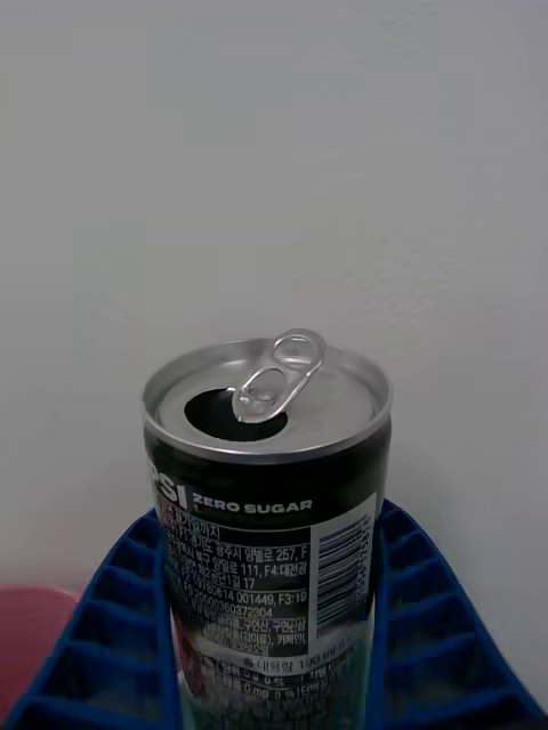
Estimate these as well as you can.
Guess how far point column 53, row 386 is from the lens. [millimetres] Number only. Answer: 263
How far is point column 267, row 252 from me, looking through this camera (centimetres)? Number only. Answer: 22.3
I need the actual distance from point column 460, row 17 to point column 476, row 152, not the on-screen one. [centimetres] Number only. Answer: 5.3
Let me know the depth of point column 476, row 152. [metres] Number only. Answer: 0.197
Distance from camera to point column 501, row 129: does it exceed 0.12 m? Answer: Yes.
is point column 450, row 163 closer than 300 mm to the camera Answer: Yes.
